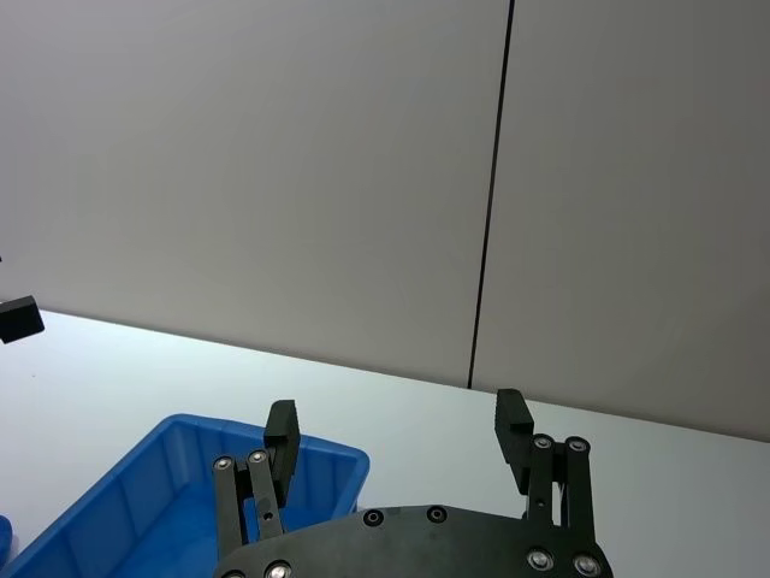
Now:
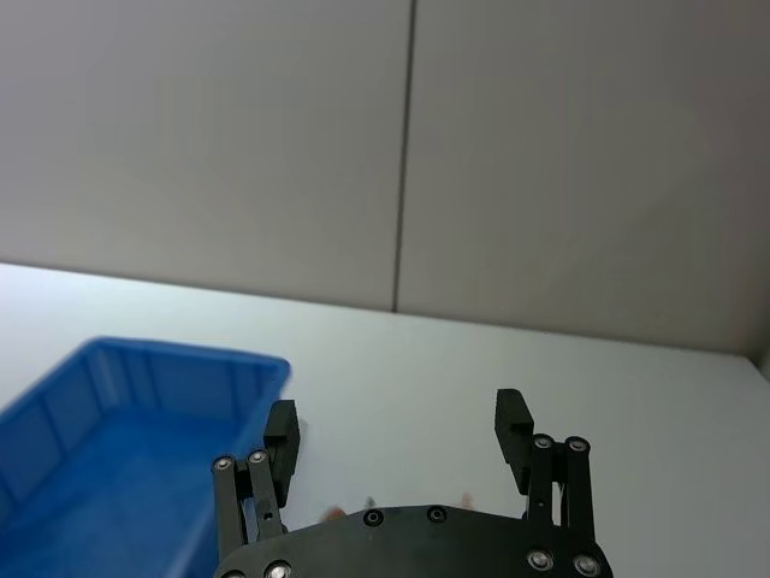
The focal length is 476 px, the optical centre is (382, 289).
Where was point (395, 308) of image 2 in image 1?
[470, 385]
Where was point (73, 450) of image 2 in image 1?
[145, 533]
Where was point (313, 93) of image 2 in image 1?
[396, 167]
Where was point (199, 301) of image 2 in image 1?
[270, 367]
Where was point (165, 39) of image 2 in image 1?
[255, 116]
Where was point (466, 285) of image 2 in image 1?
[549, 365]
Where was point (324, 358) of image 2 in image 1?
[397, 439]
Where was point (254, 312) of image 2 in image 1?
[325, 382]
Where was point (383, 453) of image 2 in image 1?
hidden
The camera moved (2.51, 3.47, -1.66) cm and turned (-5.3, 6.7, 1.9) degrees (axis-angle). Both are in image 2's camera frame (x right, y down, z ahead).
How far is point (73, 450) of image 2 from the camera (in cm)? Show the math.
Match in image 1: (145, 533)
Lens distortion: small
With the camera's turn undone = (145, 533) rotated by (5.3, -6.7, -1.9) degrees = (91, 502)
Shift in y = 502 − 450 = 52 px
Pixels from centre = 502 − 289 = 213 px
Depth = (focal length × move down − pixels from centre × move ahead) ÷ shift = (476 × 3.47 − 213 × (-1.66)) ÷ 52 = (1651.72 − (-353.58)) ÷ 52 = 2005.3 ÷ 52 = 38.6 cm
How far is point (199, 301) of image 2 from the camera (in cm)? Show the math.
Match in image 1: (270, 367)
Lens distortion: small
With the camera's turn undone = (270, 367) rotated by (5.3, -6.7, -1.9) degrees = (213, 329)
Shift in y = 329 − 301 = 28 px
Pixels from centre = 329 − 289 = 40 px
Depth = (focal length × move down − pixels from centre × move ahead) ÷ shift = (476 × 3.47 − 40 × (-1.66)) ÷ 28 = (1651.72 − (-66.4)) ÷ 28 = 1718.12 ÷ 28 = 61.4 cm
